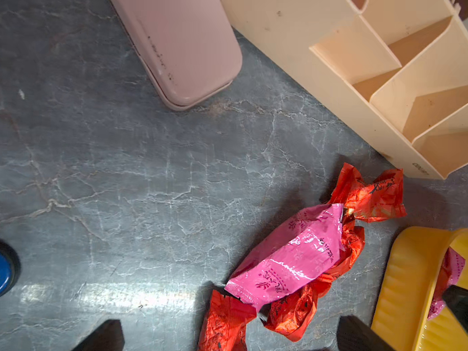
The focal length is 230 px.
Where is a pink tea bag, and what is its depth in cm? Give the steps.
Position in the image: (301, 248)
Edge pixels: (235, 295), (341, 221)
Apparent size = sqrt((341 - 235)^2 + (295 - 221)^2) = 129 px
Actual size: about 12.4 cm
Distance = focal length * actual size / apparent size = 230 * 12.4 / 129 = 22.1 cm
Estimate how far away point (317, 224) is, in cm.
20.9
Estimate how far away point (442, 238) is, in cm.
27.7
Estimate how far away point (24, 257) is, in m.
0.167
